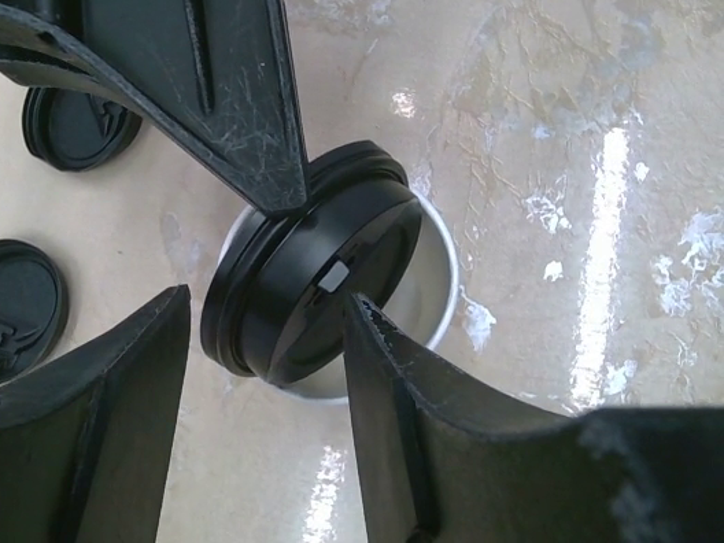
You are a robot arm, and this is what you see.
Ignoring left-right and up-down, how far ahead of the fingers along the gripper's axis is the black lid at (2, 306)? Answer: 10.9 centimeters from the fingertips.
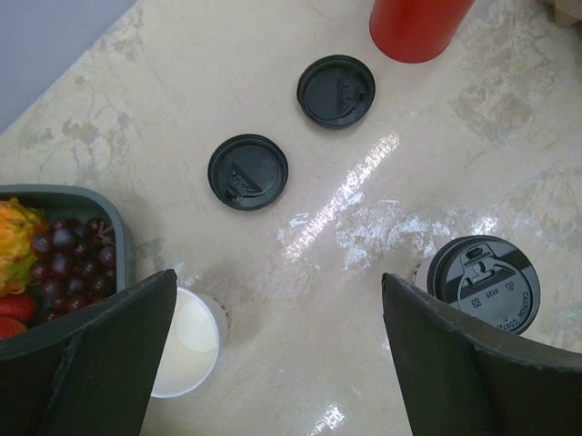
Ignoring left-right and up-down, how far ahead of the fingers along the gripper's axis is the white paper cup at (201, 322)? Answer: 10.1 centimeters from the fingertips.
